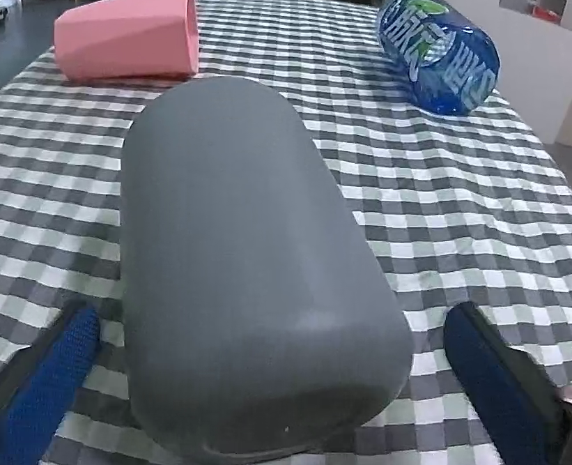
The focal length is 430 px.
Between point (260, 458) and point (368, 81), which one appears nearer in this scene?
point (260, 458)

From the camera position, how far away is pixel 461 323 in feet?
0.335

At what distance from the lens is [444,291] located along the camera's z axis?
0.535 ft

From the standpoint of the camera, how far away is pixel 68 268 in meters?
0.152

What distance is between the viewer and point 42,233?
0.162 metres

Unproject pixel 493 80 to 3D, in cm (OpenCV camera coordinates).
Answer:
(14.5, -10.1, 25.9)

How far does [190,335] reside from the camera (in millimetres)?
78

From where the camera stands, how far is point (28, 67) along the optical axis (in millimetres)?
270

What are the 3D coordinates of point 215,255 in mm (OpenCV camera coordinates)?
(-14, 5, 87)

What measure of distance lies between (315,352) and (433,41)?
0.756 ft

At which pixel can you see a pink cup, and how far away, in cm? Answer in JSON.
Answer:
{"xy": [129, 40], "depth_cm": 23.4}

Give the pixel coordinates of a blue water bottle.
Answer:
(441, 56)

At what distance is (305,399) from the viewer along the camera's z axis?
0.083 metres

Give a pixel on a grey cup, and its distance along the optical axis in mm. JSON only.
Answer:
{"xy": [249, 265], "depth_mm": 84}

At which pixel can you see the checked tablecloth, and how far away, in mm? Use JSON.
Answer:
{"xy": [497, 209], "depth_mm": 207}

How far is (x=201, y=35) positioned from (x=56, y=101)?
0.491 ft

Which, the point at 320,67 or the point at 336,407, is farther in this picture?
the point at 320,67

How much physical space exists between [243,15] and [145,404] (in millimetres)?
400

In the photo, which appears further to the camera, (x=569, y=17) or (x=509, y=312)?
(x=569, y=17)

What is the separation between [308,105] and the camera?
10.39 inches

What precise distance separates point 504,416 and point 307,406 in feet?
0.141
